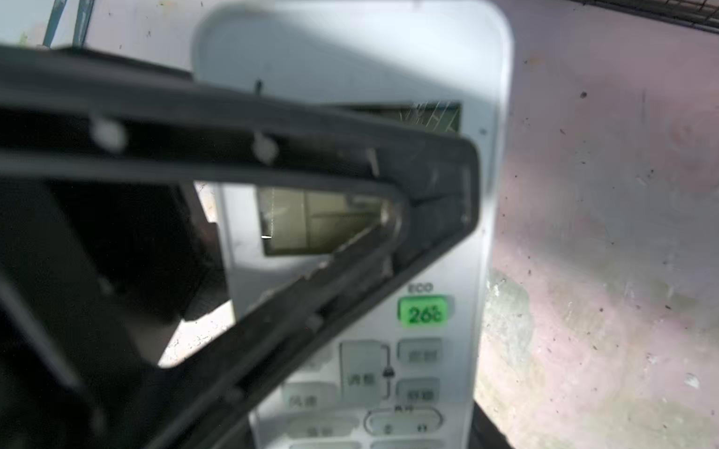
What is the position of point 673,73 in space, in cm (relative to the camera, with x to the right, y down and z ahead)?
(15.9, -7.2, 16.2)

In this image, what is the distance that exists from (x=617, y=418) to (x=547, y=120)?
0.15 m

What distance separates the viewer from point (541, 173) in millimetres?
181

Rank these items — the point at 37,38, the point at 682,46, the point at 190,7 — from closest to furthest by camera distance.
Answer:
1. the point at 682,46
2. the point at 190,7
3. the point at 37,38

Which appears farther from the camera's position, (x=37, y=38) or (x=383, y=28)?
(x=37, y=38)

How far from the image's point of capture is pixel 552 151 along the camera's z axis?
0.18m

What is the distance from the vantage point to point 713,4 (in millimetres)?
156

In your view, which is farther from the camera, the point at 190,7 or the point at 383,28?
the point at 190,7

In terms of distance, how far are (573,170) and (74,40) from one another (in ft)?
1.47

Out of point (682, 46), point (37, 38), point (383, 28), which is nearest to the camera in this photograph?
point (383, 28)

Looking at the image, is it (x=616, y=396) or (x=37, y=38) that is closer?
(x=616, y=396)

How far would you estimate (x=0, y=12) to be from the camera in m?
0.37

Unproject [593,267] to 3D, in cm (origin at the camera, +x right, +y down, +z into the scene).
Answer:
(12.6, 2.2, 17.1)

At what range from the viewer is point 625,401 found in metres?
0.16

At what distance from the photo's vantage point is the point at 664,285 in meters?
0.16

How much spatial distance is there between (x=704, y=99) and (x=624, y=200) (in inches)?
2.20

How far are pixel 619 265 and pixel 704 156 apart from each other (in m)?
0.06

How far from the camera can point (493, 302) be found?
7.35 inches

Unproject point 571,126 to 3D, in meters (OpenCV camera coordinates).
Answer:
(0.117, -0.051, 0.177)

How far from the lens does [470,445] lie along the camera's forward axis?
0.07 m

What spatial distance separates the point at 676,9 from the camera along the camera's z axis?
0.526ft

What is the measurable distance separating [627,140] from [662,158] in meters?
0.02
